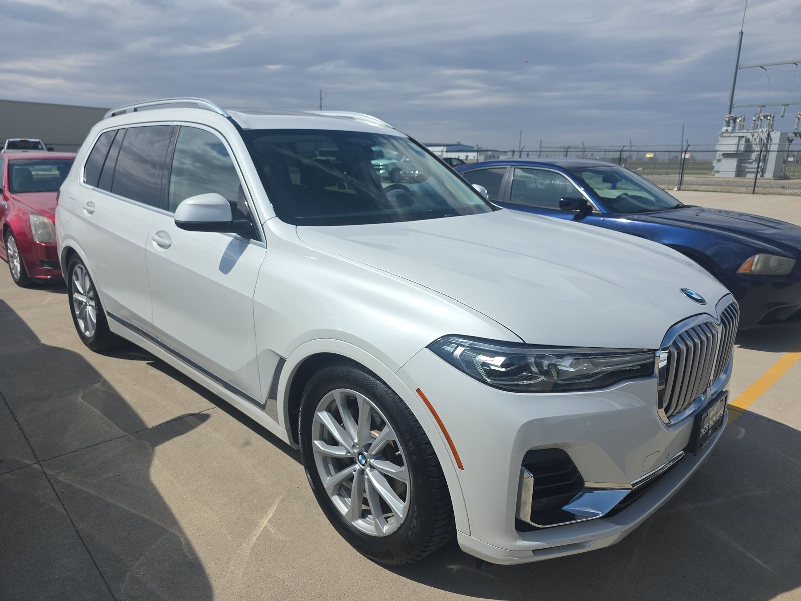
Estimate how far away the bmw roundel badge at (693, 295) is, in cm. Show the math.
Opposite edges: (680, 289), (706, 303)
Actual size ≈ 10.7 cm
Size in the image = sqrt((706 - 680)^2 + (303 - 289)^2) = 30 px
Focal length ≈ 530 px
Distance from the camera = focal length * actual size / size in the image = 530 * 10.7 / 30 = 189.0 cm
